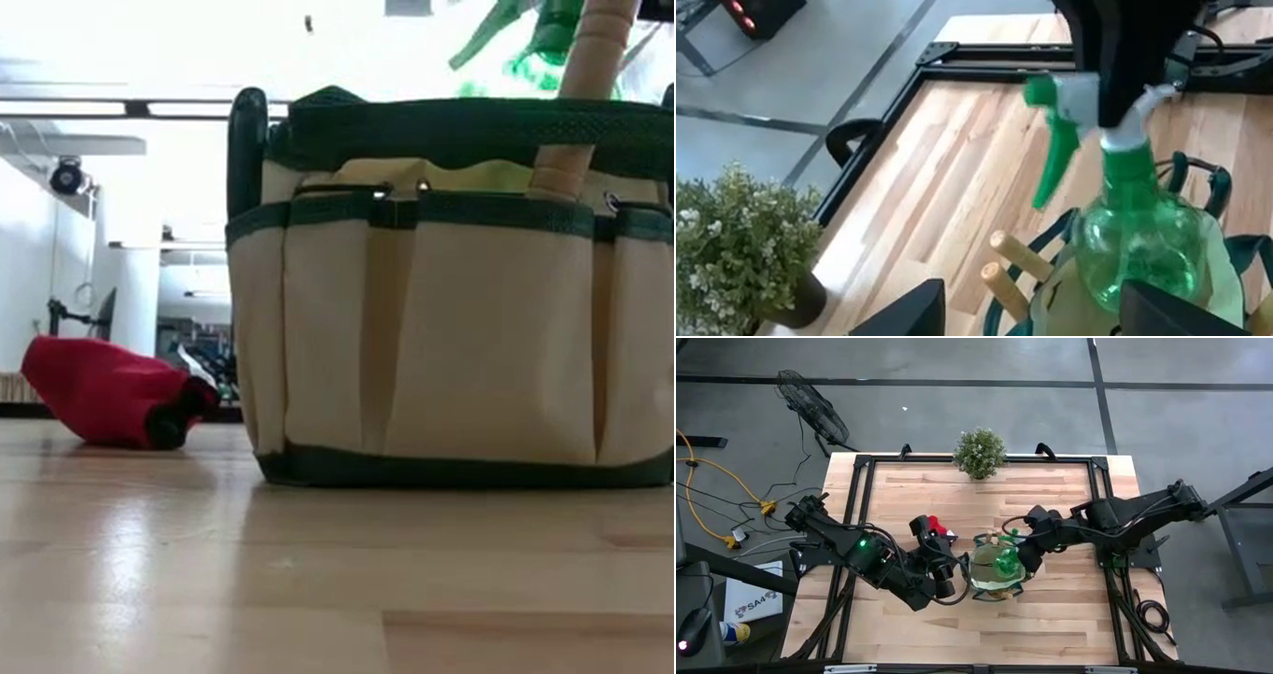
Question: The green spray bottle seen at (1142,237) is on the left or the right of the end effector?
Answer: right

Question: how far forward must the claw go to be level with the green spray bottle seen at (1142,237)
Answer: ~6.7 inches

